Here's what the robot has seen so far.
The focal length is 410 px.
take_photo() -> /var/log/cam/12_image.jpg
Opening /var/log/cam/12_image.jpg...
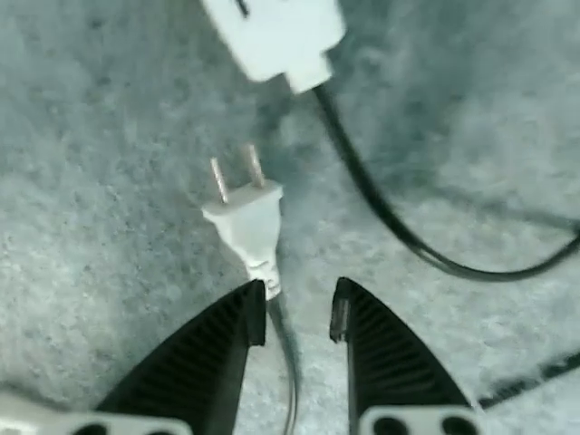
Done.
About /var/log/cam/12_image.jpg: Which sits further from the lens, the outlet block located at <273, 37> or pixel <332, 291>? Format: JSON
{"value": "pixel <332, 291>"}
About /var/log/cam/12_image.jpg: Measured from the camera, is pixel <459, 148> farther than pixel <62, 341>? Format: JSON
{"value": false}
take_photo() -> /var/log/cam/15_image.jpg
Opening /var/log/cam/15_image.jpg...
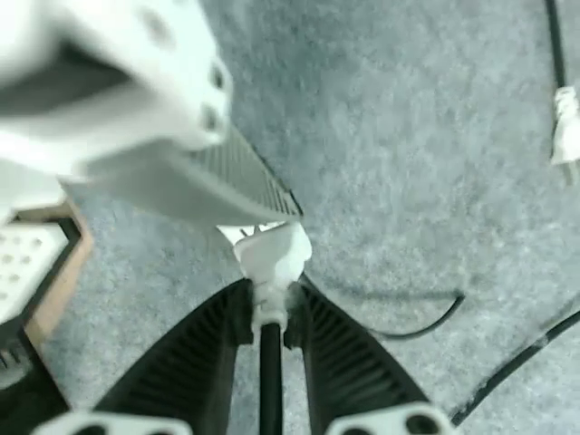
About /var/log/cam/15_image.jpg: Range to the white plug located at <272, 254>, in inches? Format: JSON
{"value_in": 5.0}
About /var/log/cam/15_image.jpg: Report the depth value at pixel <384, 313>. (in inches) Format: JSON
{"value_in": 9.3}
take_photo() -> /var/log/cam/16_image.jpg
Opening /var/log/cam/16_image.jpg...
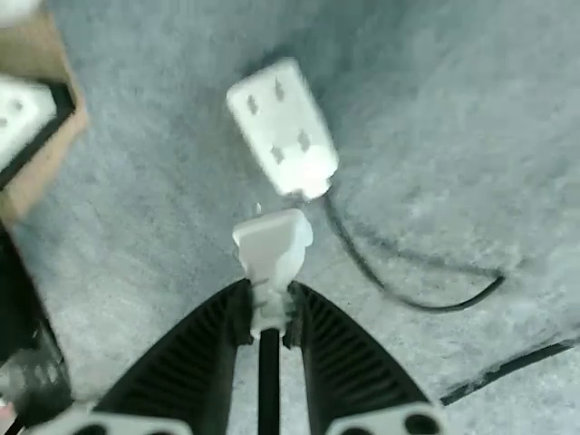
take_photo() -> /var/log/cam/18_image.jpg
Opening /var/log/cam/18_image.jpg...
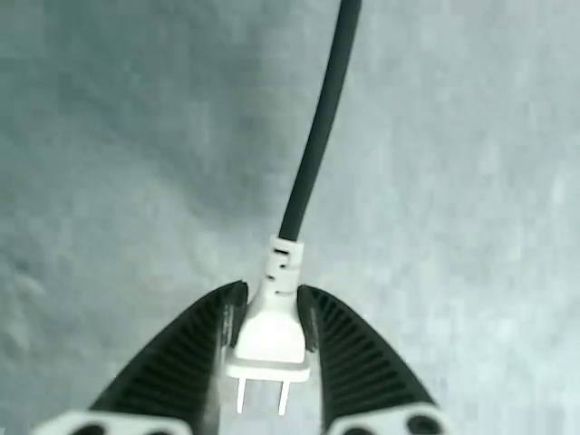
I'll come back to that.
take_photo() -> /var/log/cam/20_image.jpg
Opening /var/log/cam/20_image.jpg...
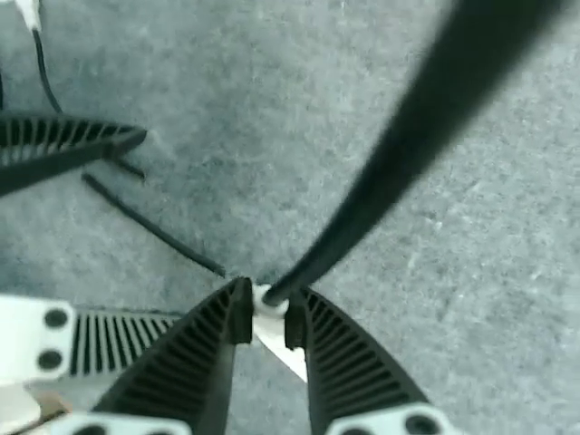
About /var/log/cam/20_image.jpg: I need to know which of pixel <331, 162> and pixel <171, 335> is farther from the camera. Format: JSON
{"value": "pixel <331, 162>"}
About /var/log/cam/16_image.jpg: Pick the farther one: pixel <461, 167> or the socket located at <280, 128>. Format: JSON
{"value": "pixel <461, 167>"}
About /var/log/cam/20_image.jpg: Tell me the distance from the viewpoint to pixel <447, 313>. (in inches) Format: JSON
{"value_in": 9.0}
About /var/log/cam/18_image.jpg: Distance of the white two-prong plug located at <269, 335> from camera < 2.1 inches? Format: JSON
{"value": false}
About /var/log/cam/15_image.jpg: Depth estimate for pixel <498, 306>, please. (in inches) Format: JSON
{"value_in": 9.6}
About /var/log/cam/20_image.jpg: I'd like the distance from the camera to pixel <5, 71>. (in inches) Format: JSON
{"value_in": 10.8}
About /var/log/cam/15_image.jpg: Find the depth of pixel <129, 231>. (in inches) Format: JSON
{"value_in": 8.6}
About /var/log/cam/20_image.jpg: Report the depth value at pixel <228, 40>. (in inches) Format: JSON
{"value_in": 10.5}
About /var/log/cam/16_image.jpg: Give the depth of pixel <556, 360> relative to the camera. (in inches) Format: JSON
{"value_in": 8.9}
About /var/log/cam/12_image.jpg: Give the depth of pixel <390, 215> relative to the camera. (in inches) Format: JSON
{"value_in": 4.9}
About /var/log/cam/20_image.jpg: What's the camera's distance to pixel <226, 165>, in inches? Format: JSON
{"value_in": 9.9}
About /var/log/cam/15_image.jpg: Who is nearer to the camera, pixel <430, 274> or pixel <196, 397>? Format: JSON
{"value": "pixel <196, 397>"}
